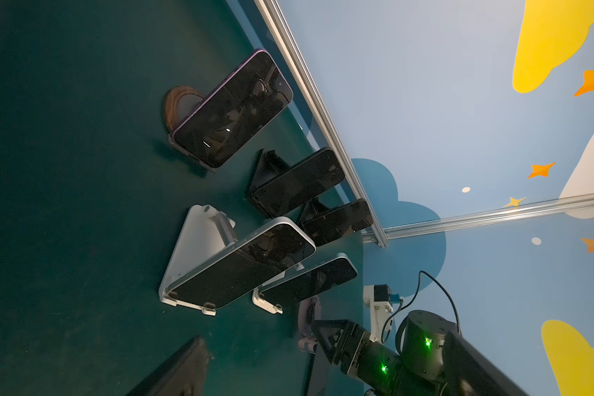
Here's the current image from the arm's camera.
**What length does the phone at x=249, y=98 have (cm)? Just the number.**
14.3

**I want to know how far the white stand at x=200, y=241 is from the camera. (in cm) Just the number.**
28.0

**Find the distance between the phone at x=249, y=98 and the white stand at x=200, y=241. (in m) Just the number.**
0.167

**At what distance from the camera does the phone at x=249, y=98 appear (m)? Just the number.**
0.269

